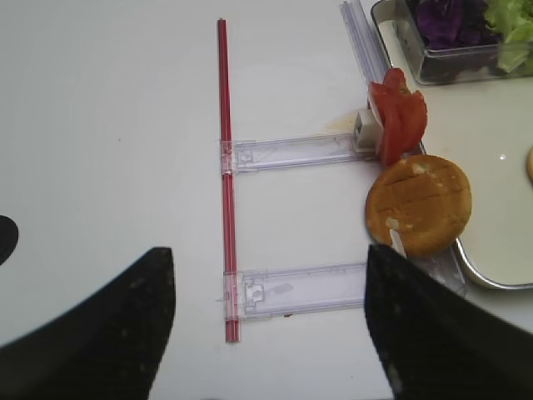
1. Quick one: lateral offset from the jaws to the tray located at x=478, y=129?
214 millimetres to the right.
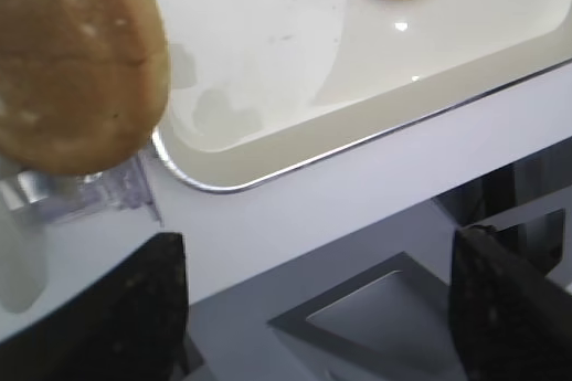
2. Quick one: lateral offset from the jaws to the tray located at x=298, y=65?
7 millimetres to the left.
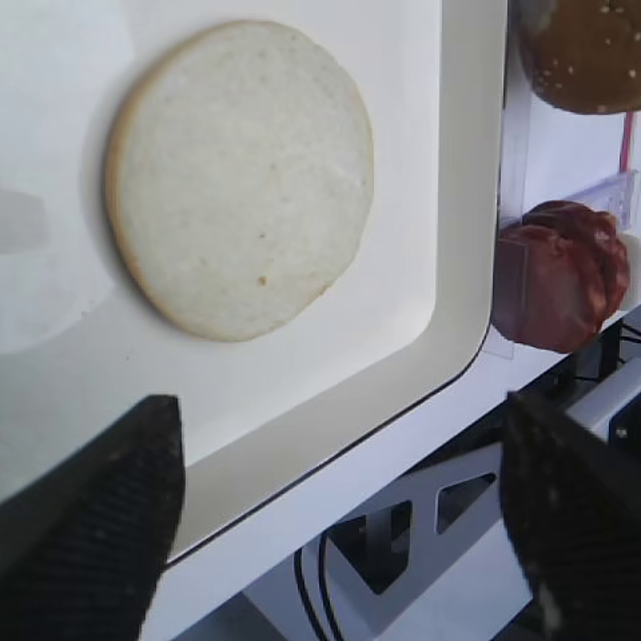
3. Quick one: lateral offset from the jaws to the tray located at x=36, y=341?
81 millimetres to the left.
